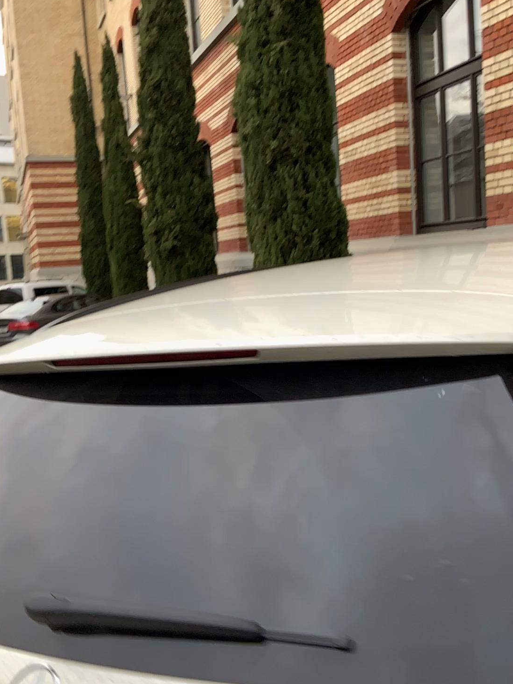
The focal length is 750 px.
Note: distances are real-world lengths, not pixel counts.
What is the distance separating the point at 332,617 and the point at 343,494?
14 centimetres

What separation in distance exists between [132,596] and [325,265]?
0.88 m

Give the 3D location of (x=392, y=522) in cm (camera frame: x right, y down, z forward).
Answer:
(15, 20, 83)

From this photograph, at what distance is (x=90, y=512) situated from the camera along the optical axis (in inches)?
39.2

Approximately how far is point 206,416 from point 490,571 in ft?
1.36

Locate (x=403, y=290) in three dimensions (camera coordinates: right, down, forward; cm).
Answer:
(22, -8, 114)

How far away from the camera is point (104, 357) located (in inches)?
43.2

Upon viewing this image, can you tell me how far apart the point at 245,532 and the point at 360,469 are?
0.15 metres

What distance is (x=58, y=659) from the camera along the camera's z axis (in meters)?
0.88

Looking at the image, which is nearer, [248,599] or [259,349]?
[248,599]

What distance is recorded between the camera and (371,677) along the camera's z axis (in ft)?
2.44

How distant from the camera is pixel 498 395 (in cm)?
91

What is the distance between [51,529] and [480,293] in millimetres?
690

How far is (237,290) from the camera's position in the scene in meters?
1.41

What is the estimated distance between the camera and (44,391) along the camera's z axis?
1.24 meters

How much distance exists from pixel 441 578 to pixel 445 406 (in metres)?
0.21

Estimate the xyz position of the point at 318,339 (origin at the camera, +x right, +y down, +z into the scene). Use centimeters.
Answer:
(8, 0, 96)

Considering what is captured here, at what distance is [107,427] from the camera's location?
3.56 ft

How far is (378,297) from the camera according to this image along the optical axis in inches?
44.1
